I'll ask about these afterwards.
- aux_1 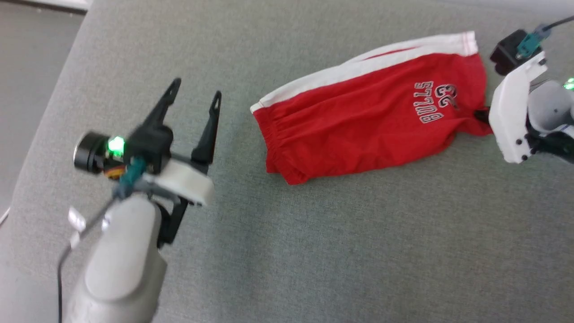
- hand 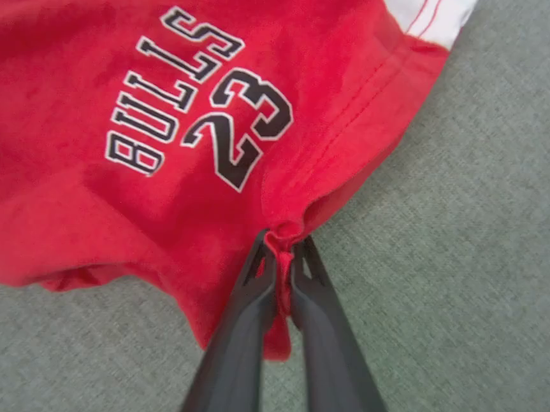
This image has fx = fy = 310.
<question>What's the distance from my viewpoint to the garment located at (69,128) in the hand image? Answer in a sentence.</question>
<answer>The picture puts the garment located at (69,128) in the hand image at a depth of 12.1cm.</answer>
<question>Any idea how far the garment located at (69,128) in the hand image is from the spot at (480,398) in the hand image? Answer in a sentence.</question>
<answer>A straight line from the garment located at (69,128) in the hand image to the spot at (480,398) in the hand image would be 19.3cm long.</answer>
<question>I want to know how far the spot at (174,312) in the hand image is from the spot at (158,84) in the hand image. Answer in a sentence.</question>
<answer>The actual distance between the spot at (174,312) in the hand image and the spot at (158,84) in the hand image is close to 8.8cm.</answer>
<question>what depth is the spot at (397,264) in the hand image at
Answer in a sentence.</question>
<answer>Looking through the camera, the spot at (397,264) in the hand image is about 12.2cm away.</answer>
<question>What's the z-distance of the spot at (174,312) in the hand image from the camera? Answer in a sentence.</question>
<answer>The spot at (174,312) in the hand image has a depth from the camera of 11.6cm.</answer>
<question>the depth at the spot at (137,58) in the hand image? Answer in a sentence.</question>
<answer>The z-distance from the camera to the spot at (137,58) in the hand image is 12.3cm.</answer>
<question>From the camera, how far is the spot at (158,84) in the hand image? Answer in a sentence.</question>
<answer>The distance between the lens and the spot at (158,84) in the hand image is 12.3cm.</answer>
